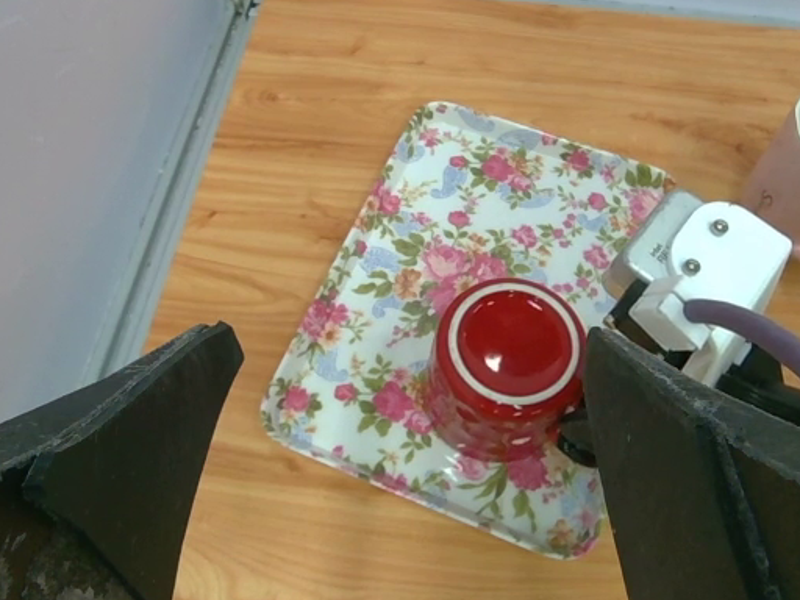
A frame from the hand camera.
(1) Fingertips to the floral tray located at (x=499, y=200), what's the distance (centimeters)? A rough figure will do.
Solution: 37 centimeters
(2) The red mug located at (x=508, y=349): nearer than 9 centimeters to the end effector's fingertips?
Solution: No
